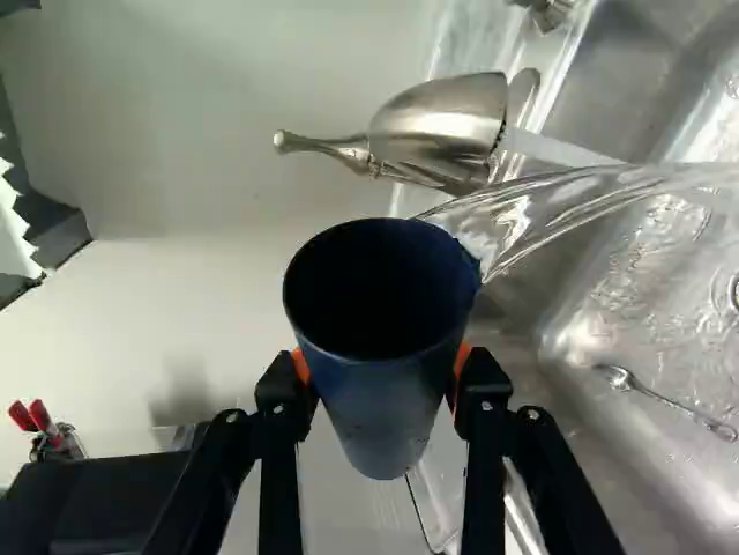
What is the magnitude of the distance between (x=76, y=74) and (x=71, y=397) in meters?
0.56

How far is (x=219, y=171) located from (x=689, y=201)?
617 mm

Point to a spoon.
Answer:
[664, 399]

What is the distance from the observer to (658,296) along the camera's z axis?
363 millimetres

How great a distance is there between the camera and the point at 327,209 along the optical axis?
45.7 cm

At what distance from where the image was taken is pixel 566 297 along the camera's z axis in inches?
17.64

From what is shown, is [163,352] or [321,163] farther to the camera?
[163,352]

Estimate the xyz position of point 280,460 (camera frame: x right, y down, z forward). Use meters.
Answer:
(-0.037, 0.063, 0.102)

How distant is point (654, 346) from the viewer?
36.5cm

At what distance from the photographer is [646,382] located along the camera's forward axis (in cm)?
36.9

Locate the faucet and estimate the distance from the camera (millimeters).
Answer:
(445, 121), 141 millimeters

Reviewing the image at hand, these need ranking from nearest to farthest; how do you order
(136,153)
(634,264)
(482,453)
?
(482,453) < (136,153) < (634,264)

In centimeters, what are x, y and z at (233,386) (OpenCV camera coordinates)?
(-32.9, 21.9, 62.0)

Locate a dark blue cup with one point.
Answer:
(387, 405)

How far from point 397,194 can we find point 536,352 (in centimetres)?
35.6

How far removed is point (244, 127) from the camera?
0.37 meters

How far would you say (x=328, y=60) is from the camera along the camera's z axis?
352 millimetres

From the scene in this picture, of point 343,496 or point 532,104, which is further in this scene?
point 343,496

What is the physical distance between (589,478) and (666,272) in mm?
279

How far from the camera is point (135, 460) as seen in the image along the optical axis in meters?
0.45
